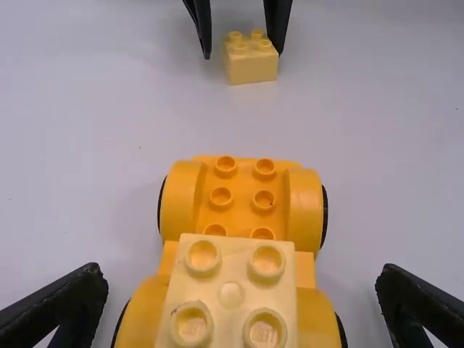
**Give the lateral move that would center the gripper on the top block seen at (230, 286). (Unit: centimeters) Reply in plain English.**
The lateral move that lines the hand up with the top block seen at (230, 286) is 0.2 cm to the left.

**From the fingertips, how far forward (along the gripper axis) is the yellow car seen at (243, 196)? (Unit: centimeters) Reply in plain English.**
For the fingertips to be even with the yellow car seen at (243, 196), the arm must advance 2.4 cm.

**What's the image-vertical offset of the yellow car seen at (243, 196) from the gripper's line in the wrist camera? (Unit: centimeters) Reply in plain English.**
Relative to where the jaws point in the wrist view, the yellow car seen at (243, 196) is 1.8 cm up.

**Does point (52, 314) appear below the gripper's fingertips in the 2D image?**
Yes.

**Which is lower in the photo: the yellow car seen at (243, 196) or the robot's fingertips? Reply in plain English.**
The robot's fingertips are lower in the photo.

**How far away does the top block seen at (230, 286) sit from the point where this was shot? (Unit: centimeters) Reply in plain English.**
The depth of the top block seen at (230, 286) is 6.9 cm.

